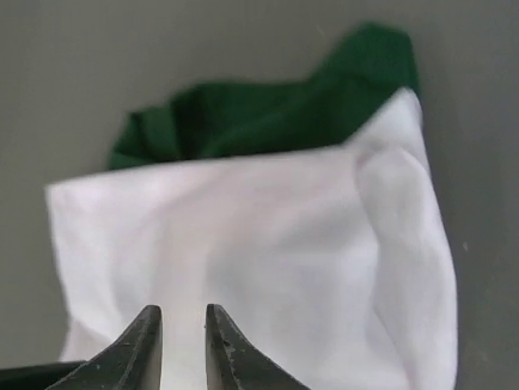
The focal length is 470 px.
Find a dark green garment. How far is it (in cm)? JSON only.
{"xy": [231, 117], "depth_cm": 23.7}
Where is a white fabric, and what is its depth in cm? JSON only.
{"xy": [318, 245], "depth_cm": 17.8}
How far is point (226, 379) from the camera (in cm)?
8.8
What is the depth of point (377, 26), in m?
0.193
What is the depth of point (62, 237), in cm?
24.8
